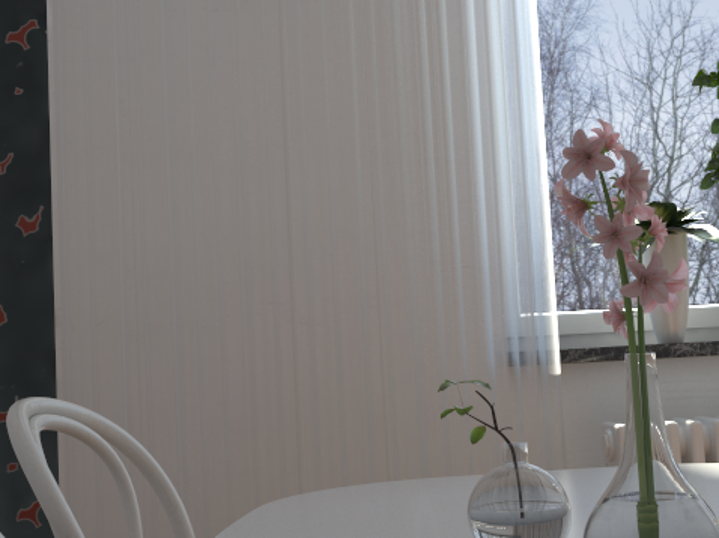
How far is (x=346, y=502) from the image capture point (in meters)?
1.61

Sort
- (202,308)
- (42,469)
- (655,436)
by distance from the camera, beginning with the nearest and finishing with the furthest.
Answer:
(655,436) < (42,469) < (202,308)

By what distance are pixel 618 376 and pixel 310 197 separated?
772 mm

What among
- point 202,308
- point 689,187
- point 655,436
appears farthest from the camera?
point 689,187

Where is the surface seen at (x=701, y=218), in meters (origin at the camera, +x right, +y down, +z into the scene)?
(0.82, -0.12, 3.18)

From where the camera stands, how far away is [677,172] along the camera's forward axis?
3.19m

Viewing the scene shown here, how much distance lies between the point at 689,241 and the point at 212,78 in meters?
1.21

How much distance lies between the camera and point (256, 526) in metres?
1.43

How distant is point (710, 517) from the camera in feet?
3.23

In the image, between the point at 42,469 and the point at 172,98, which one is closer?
the point at 42,469

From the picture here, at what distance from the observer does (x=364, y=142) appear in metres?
2.79

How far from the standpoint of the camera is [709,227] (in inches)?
114

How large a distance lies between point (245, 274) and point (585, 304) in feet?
2.81

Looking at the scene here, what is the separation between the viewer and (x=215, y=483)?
2.73 m

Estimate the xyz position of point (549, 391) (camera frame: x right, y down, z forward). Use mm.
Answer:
(398, 256, 2790)

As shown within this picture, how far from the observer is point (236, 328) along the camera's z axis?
9.02 ft

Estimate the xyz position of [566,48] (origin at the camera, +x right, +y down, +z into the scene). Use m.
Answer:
(0.50, -0.53, 3.19)

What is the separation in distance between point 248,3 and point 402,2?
1.07 feet

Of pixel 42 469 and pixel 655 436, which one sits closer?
pixel 655 436

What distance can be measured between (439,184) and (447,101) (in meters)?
0.18

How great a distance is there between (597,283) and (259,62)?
3.18 ft

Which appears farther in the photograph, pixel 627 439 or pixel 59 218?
pixel 59 218

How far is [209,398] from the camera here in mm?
2733
